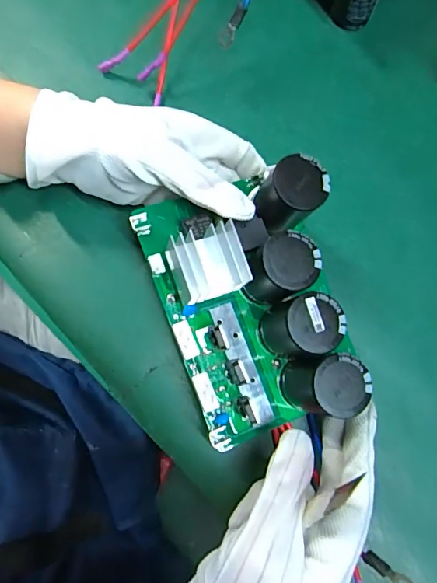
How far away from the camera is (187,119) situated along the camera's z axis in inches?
10.60

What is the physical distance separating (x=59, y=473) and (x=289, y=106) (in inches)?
14.45

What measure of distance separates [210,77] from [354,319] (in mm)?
222

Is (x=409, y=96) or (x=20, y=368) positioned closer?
(x=409, y=96)

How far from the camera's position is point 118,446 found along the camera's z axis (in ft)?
1.377

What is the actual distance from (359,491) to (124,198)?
227 mm

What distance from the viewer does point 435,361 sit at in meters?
0.305

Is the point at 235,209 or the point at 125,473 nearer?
the point at 235,209

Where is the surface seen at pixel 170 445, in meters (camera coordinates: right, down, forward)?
(-0.032, 0.104, 0.299)

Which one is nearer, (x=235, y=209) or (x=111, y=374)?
(x=235, y=209)

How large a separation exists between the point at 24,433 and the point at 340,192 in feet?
1.047

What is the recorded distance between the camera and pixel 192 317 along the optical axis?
0.280 metres

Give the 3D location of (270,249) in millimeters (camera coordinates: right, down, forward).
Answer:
(29, -23, 244)

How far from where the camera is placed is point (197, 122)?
273 mm

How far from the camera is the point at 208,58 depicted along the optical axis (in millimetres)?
356

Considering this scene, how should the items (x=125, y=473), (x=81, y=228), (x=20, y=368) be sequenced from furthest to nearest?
1. (x=125, y=473)
2. (x=20, y=368)
3. (x=81, y=228)

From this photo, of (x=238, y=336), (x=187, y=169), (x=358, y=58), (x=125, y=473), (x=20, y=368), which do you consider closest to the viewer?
(x=187, y=169)

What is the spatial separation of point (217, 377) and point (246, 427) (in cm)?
3.5

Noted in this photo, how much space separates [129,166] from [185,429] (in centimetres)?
17.2

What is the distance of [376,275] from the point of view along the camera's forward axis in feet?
1.045

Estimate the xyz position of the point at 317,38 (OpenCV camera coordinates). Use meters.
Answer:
(0.080, -0.204, 0.355)

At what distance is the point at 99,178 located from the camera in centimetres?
27.8

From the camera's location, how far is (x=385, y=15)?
358mm
